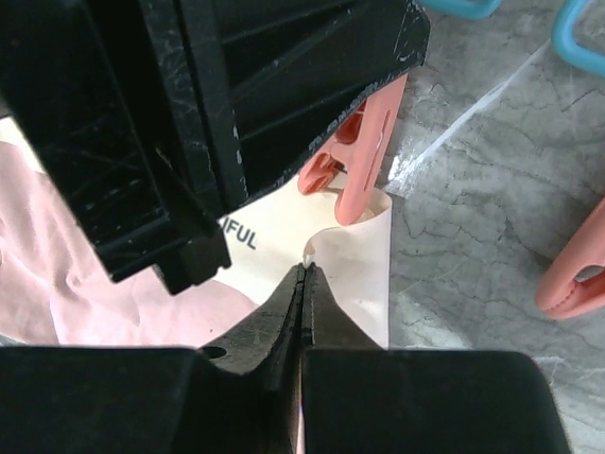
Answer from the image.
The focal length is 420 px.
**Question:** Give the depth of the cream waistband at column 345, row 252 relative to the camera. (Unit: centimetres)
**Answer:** 14.7

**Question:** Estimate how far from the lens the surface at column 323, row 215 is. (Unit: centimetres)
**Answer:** 16.5

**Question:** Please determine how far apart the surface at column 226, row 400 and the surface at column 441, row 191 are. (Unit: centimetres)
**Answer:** 11.5

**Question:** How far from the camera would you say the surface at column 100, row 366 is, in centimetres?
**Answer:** 3.4

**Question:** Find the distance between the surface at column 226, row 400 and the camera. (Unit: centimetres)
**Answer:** 4.4

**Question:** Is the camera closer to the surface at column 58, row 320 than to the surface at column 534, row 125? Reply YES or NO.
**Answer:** NO

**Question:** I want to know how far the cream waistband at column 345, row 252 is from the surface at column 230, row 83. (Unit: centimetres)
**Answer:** 8.7

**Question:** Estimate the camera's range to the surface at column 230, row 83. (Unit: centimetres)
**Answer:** 7.0

